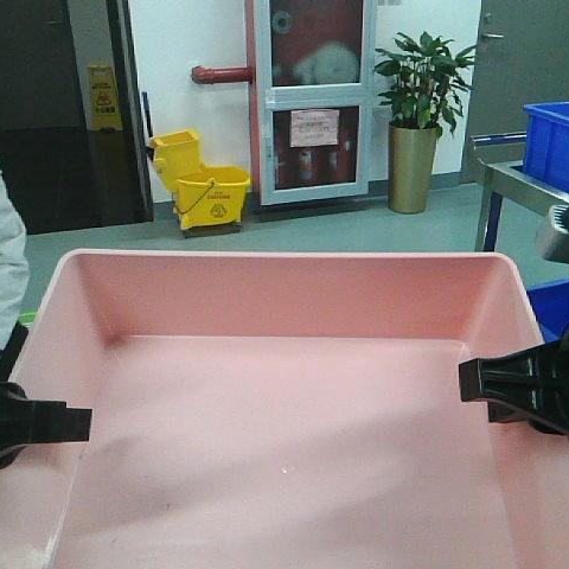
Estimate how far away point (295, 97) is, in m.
3.148
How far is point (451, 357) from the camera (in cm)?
48.0
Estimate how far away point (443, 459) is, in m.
0.423
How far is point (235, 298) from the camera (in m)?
0.450
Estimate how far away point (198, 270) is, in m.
0.424
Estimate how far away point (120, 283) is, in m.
0.434
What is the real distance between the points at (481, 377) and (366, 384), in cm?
17.3
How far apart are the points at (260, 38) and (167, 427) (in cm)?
296.3
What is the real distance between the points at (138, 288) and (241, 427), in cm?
13.0
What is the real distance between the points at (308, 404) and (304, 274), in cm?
10.2
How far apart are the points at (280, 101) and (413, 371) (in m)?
2.894
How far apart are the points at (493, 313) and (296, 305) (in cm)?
15.1
